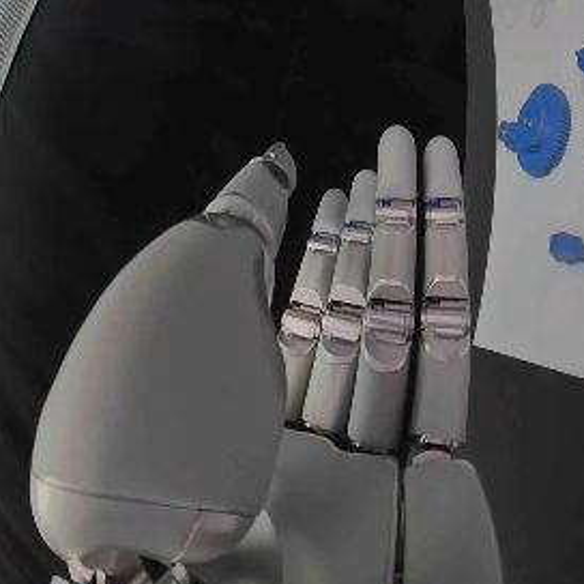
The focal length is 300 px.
The spot at pixel (89, 237) has a depth from the camera of 25.2 inches.
Between the spot at pixel (209, 142) and the spot at pixel (351, 5), the distance is 18.0 inches.
The distance from the camera to the spot at pixel (209, 142) comes out to 24.0 inches.
From the lens, the spot at pixel (351, 5) is about 22.7 inches away.
The straight-line distance between the spot at pixel (381, 22) and the spot at pixel (89, 237) is 34.2 inches.
